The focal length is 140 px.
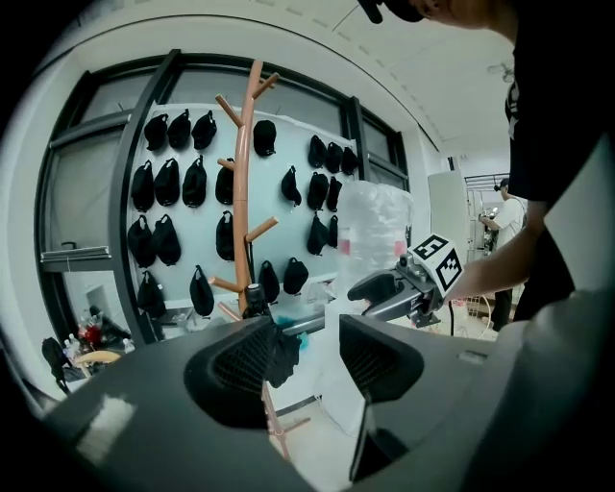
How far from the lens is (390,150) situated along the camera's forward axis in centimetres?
167.3

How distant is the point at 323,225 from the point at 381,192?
60.5 centimetres

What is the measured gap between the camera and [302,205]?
39.09 inches

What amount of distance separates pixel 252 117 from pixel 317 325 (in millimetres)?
1262

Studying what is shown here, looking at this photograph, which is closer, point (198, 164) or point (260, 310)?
point (260, 310)

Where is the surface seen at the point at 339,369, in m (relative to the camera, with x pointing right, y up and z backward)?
(0.148, -0.576, -0.538)

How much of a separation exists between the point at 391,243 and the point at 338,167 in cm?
90.6

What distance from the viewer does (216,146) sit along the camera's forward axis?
0.692 m

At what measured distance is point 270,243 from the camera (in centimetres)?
90.2

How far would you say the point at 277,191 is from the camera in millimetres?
900

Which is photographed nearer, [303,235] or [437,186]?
[303,235]

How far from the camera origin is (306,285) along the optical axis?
3.667 feet

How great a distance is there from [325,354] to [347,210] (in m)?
0.707

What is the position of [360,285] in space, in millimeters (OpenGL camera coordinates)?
(103, -81, -267)

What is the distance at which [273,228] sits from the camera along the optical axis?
35.62 inches

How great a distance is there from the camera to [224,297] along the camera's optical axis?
77.2 cm

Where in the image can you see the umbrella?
[280, 354]

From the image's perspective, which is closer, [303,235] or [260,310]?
[260,310]
